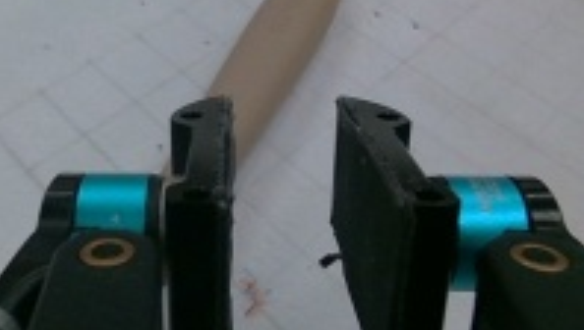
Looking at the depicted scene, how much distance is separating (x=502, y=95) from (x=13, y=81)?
0.161 meters

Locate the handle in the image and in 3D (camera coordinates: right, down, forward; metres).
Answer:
(275,36), at (-0.006, -0.042, 0.206)

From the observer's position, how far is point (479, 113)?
8.36 inches

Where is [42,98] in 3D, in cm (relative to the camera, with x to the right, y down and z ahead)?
(-8.0, -2.1, 19.8)

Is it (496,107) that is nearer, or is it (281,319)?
(281,319)

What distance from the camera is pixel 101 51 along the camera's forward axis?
0.213 m

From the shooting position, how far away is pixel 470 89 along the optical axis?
8.60 inches

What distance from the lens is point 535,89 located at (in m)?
0.221

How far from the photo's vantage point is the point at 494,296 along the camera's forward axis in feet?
0.241

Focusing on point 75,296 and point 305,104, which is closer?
point 75,296

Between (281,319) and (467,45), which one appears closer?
(281,319)

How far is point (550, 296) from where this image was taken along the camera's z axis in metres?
0.069

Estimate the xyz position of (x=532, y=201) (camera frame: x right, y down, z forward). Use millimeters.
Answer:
(30, 5, 86)

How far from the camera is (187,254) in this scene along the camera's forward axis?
73 millimetres

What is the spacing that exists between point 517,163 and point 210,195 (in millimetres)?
151

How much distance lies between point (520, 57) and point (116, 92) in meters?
0.139

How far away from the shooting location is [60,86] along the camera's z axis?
0.201 metres

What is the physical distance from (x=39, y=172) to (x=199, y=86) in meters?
0.058
